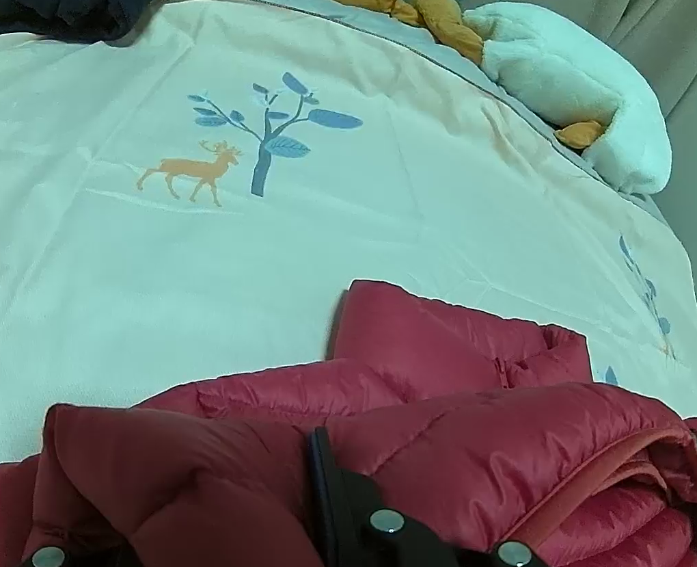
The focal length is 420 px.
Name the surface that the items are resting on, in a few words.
A bed with pale, printed bedding
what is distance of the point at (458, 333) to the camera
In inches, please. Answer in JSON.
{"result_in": 9.1}
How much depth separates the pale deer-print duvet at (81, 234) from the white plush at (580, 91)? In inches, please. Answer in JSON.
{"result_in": 15.5}
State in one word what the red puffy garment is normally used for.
Warmth
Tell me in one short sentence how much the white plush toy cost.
I can't tell its price from the photo.
